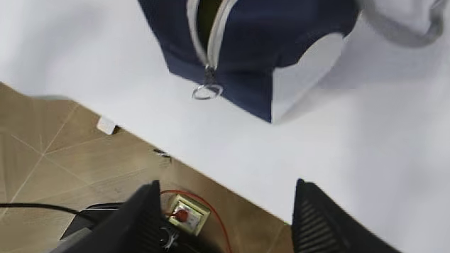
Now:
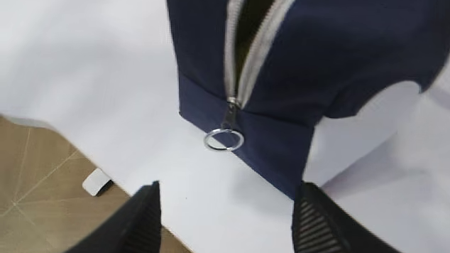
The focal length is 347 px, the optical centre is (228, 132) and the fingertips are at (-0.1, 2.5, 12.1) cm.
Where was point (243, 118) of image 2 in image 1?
[218, 76]
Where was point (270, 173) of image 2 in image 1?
[248, 108]
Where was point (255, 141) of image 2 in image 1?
[231, 89]
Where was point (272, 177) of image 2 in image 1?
[250, 111]
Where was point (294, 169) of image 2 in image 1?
[265, 103]
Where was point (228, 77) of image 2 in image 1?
[199, 53]
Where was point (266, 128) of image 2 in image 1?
[236, 80]
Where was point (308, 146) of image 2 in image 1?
[271, 87]
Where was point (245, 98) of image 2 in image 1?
[215, 64]
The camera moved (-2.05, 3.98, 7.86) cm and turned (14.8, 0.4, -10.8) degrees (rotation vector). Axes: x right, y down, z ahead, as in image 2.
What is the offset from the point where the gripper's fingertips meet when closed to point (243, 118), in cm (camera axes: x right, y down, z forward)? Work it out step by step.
Same point in image 1: (218, 76)
Lens distortion: small
Corrected for the turn = (218, 76) rotated by (-14.8, -0.4, 10.8) degrees = (218, 165)
Parallax in y = 165 - 118 = 47 px
Pixels from centre = 165 - 132 = 33 px
Depth = (focal length * move down - pixels from centre * move ahead) / parallax = (347 * 3.98 - 33 * 7.86) / 47 = (1381.06 - 259.38) / 47 = 1121.68 / 47 = 23.9 cm
Right of the camera = (x - centre x) * depth / focal length = (243 - 228) * 23.9 / 347 = 1.0 cm
Down from the camera = (y - centre y) * depth / focal length = (118 - 132) * 23.9 / 347 = -1.0 cm
Offset = (right, down, depth) - fingertips = (1.0, -1.0, 23.9) - (-0.1, 2.5, 12.1) = (1.1, -3.5, 11.8) cm
Is that point where the fingertips would close? no
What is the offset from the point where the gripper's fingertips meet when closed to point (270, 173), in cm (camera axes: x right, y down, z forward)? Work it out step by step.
Same point in image 1: (248, 108)
Lens distortion: small
Corrected for the turn = (248, 108) rotated by (-14.8, -0.4, 10.8) degrees = (242, 202)
Parallax in y = 202 - 173 = 29 px
Pixels from centre = 202 - 132 = 70 px
Depth = (focal length * move down - pixels from centre * move ahead) / parallax = (347 * 3.98 - 70 * 7.86) / 29 = (1381.06 - 550.2) / 29 = 830.86 / 29 = 28.7 cm
Right of the camera = (x - centre x) * depth / focal length = (270 - 228) * 28.7 / 347 = 3.5 cm
Down from the camera = (y - centre y) * depth / focal length = (173 - 132) * 28.7 / 347 = 3.4 cm
Offset = (right, down, depth) - fingertips = (3.5, 3.4, 28.7) - (-0.1, 2.5, 12.1) = (3.6, 0.9, 16.6) cm
Is that point where the fingertips would close? no
